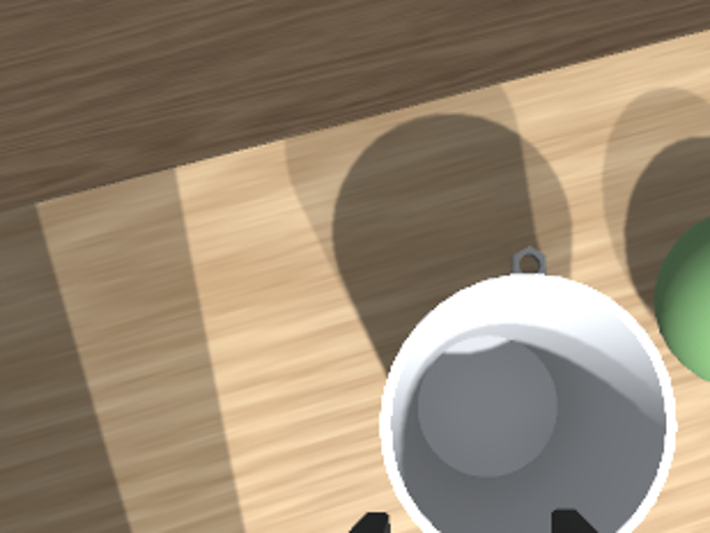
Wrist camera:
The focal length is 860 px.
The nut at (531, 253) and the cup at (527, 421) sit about 6.5 centimetres from each other.
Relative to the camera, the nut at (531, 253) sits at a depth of 33.0 centimetres.
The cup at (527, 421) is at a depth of 32.7 centimetres.
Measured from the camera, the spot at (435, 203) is 34.0 centimetres away.
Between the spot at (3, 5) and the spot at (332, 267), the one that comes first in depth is the spot at (332, 267).
